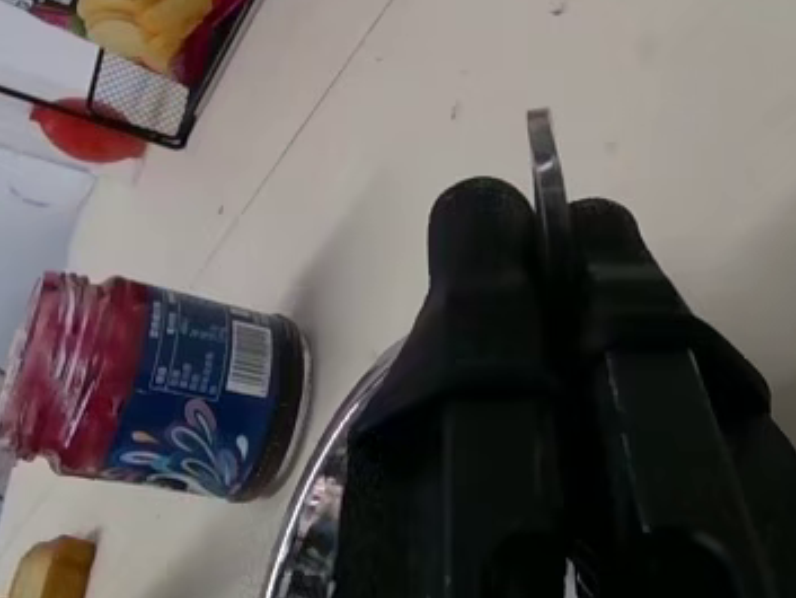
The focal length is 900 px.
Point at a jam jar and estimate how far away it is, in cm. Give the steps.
Location: (136, 382)
Edge pixels: (9, 356), (302, 422)
Size in the image = √((302 - 9)² + (422 - 356)²) = 300 px
Physical size ≈ 8.7 cm
Depth = focal length × physical size / size in the image = 900 × 8.7 / 300 = 26.1 cm
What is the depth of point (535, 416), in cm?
6.3
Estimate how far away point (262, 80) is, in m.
0.45
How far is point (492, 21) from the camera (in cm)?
24.1
